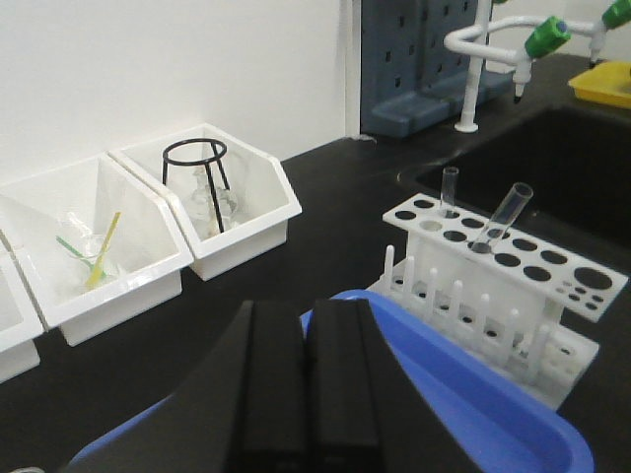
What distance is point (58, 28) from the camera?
576 millimetres

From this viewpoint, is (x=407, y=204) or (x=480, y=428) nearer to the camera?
(x=480, y=428)

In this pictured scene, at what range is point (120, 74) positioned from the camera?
64.4 cm

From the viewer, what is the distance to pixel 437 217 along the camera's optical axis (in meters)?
0.521

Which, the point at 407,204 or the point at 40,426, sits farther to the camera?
the point at 407,204

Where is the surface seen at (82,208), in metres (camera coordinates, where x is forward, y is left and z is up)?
(0.656, 0.300, 0.011)

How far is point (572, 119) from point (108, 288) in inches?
37.89

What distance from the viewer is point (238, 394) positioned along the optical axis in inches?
3.35

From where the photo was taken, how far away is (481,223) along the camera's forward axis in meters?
0.516

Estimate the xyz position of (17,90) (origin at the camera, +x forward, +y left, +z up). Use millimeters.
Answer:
(572, 337, 149)

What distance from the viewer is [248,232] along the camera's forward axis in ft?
1.903

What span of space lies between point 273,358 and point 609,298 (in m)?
0.404

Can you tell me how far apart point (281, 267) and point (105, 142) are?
0.298 meters

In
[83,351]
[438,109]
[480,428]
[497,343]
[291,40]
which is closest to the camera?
[480,428]

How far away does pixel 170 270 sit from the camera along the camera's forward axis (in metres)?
0.524

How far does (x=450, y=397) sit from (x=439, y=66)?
0.790m

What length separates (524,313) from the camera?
1.455 ft

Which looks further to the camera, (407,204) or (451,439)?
(407,204)

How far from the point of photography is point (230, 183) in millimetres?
710

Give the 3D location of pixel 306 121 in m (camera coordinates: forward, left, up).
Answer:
(0.892, -0.003, 0.175)

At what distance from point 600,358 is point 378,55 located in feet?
2.079

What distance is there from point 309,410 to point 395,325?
416 millimetres

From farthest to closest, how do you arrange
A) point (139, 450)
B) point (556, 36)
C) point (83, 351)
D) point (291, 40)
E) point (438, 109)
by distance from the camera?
1. point (438, 109)
2. point (291, 40)
3. point (556, 36)
4. point (83, 351)
5. point (139, 450)
